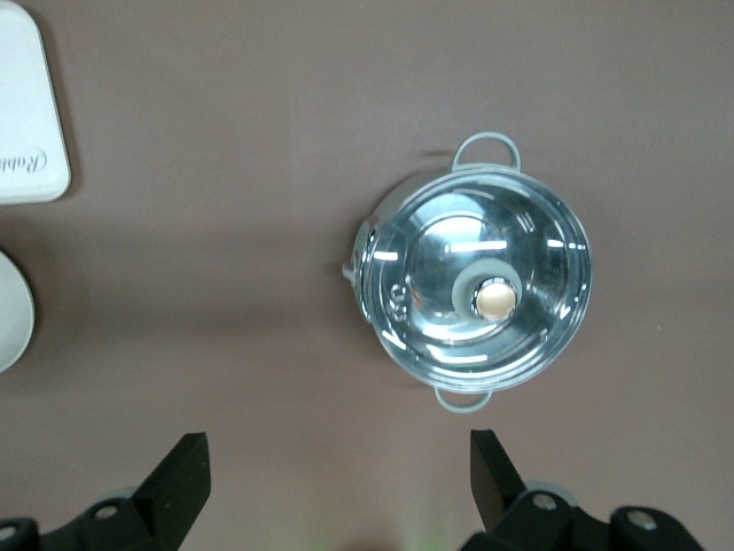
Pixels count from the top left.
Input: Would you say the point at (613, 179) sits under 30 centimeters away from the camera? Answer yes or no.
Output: no
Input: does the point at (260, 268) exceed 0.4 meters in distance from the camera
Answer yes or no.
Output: yes
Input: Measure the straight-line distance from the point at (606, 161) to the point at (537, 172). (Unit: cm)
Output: 9.1 centimeters
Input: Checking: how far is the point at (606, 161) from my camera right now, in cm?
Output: 56.9 centimeters
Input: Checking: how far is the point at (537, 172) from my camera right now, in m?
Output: 0.569 meters
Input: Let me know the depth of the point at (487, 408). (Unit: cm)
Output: 64.0 centimeters
